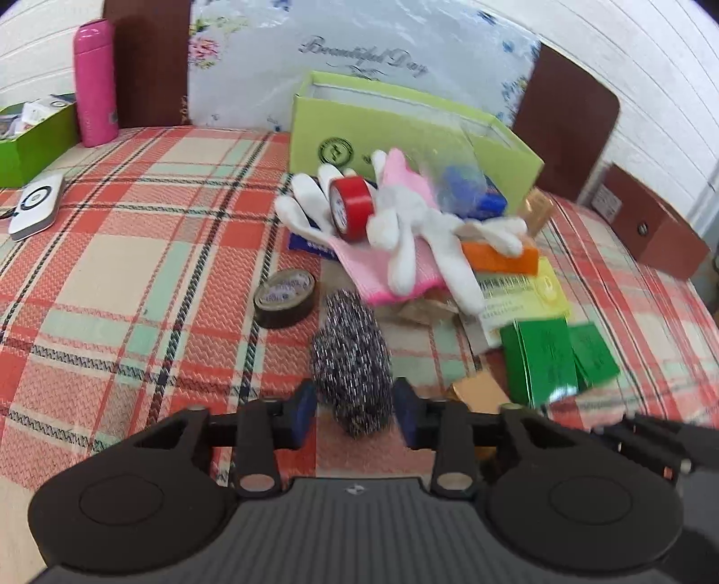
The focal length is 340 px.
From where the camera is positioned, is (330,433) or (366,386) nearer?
(366,386)

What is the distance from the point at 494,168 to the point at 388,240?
22.0 cm

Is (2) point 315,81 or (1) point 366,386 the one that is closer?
(1) point 366,386

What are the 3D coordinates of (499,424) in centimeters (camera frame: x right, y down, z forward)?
(4.3, 3.5, 8.7)

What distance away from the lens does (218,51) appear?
322 millimetres

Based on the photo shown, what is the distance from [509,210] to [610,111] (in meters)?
0.34

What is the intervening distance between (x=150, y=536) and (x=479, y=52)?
20.95 inches

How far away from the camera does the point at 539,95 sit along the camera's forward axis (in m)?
0.38

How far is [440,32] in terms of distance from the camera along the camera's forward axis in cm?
32.2

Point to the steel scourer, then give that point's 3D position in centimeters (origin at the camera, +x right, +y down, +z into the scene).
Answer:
(351, 354), at (-0.2, 2.3, 14.8)

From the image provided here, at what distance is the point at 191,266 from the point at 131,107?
1.238 feet

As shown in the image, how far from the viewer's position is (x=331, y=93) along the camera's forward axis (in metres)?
0.39

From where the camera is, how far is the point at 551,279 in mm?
266

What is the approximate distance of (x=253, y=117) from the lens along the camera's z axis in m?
0.41

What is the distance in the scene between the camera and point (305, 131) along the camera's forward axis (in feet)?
0.95

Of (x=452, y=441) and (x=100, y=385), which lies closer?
(x=452, y=441)

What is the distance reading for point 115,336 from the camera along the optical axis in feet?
0.57

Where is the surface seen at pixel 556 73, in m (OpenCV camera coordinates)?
(0.306, -0.351, 0.348)
